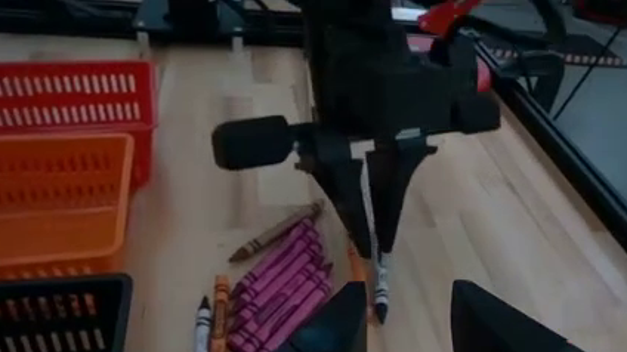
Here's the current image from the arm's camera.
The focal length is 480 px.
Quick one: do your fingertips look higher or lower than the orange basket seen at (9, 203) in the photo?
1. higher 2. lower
2
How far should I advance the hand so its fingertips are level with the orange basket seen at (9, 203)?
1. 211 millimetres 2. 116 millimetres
1
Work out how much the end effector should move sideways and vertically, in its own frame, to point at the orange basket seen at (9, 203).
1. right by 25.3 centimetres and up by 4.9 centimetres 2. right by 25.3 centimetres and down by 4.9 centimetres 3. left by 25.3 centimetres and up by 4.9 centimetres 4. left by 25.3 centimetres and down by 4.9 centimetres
4
